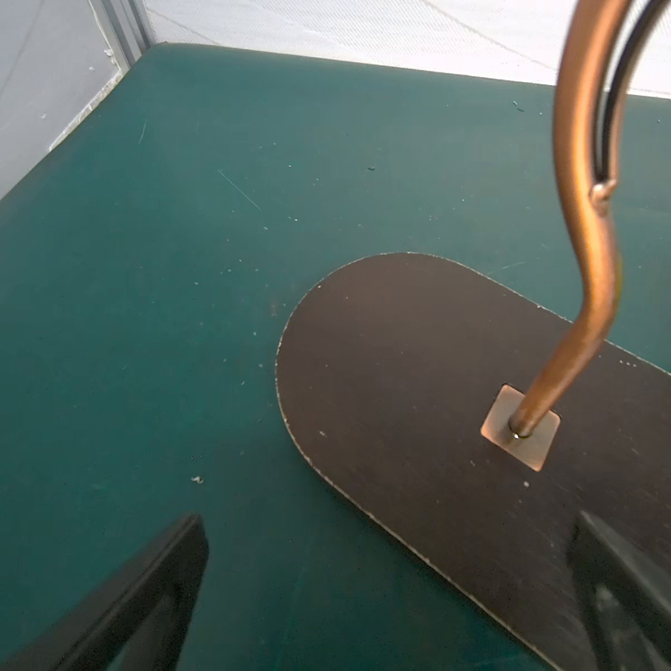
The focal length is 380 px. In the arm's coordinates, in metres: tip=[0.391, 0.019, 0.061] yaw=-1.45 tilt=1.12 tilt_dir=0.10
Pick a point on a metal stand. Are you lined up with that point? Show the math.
Metal stand: pixel (407, 378)
Where the gripper would land if lowered vertically: (381, 564)
Offset right in the image ≈ 0.010 m
Offset up in the image ≈ 0.064 m
Image right, in the arm's axes = (cos(yaw), sin(yaw)) = (cos(-1.45), sin(-1.45)) = (0.121, -0.993)
Image up, in the arm's axes = (-sin(yaw), cos(yaw)) = (0.993, 0.121)
Move = offset right × image right + offset up × image up = 0.010 × (0.121, -0.993) + 0.064 × (0.993, 0.121) = (0.065, -0.002) m
Goal = tip + move = (0.391, 0.019) + (0.065, -0.002) = (0.456, 0.017) m
Length of the move = √(0.065² + (-0.002)²) = 0.065 m
Lined up (within 0.02 m)? 0.065 ≥ 0.02, so no
